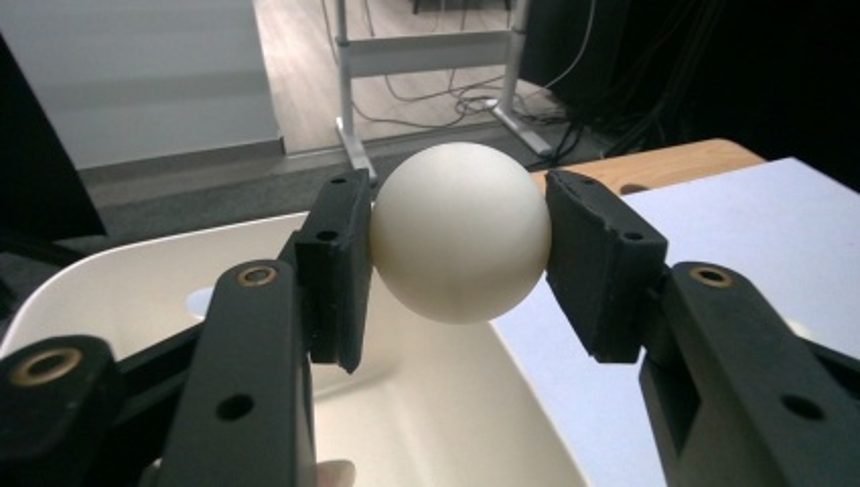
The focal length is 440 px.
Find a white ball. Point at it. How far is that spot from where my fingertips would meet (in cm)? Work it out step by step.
Where the fingertips would meet: at (449, 224), depth ≈ 10.8 cm
White ball: at (461, 214), depth ≈ 10.1 cm
Forward = object depth - fingertip depth = 10.1 - 10.8 = -0.7 cm
Right of the fingertips ≈ 0.3 cm
Down from the fingertips ≈ -0.2 cm
Straight-line distance = √(forward² + right² + down²) = √((-0.7)² + 0.3² + (-0.2)²) = 0.8 cm
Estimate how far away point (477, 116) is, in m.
2.22
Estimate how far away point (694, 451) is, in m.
0.06
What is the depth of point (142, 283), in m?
0.22
